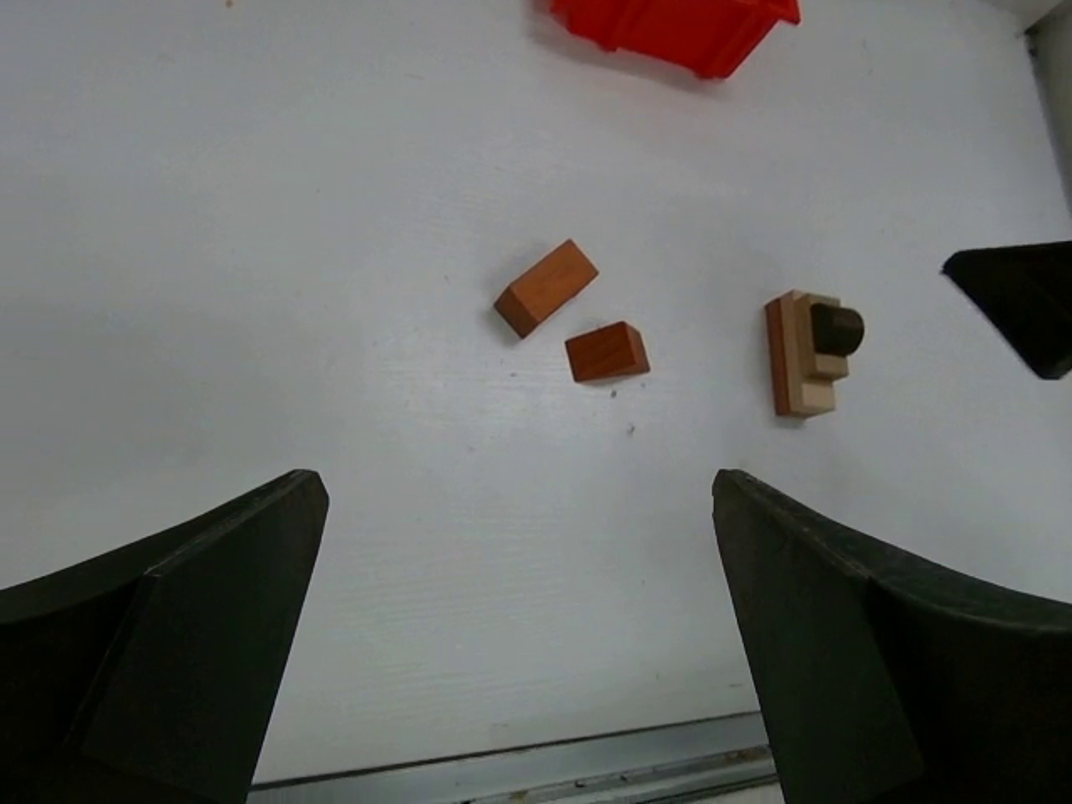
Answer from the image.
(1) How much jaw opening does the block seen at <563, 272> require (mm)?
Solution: Looks like 29 mm.
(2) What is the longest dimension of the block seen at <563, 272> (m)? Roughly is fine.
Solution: 0.07 m or so.
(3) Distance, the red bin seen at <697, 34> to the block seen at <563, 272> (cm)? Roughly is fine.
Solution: 24 cm
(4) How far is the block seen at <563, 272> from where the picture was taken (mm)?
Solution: Its depth is about 407 mm.
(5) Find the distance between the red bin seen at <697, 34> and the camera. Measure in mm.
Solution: About 493 mm.
